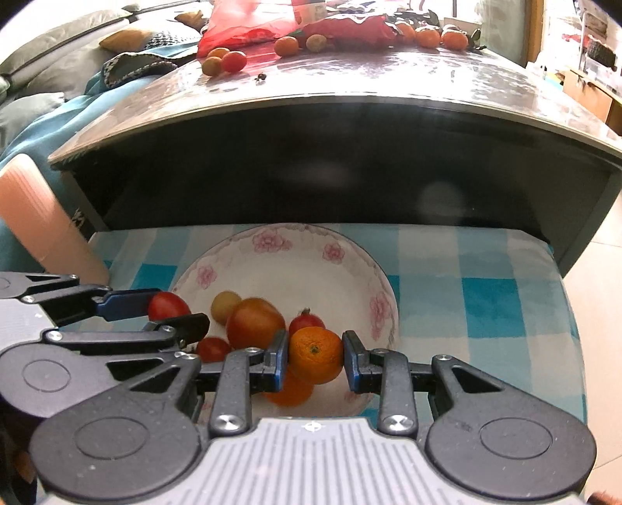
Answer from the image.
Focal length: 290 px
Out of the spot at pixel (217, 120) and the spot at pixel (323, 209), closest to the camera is the spot at pixel (217, 120).
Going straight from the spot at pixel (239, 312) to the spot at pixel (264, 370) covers 4 inches.
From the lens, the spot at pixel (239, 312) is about 8 inches away.
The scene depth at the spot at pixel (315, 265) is 10 inches.
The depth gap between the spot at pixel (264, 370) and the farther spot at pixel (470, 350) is 4 inches.
